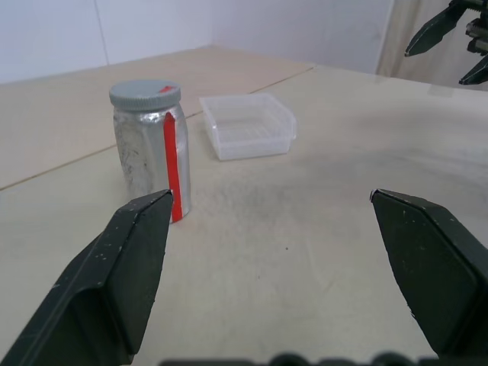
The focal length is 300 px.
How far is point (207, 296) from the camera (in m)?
0.203
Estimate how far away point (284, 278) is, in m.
0.217
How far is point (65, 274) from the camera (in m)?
0.061
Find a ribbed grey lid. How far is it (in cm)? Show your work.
Location: (134, 95)
Opposite edges: (110, 95), (180, 95)
Size in the image = 180 - 110 = 70 px
Physical size ≈ 4.9 cm
Distance = focal length · physical size / size in the image = 300 · 4.9 / 70 = 21.0 cm
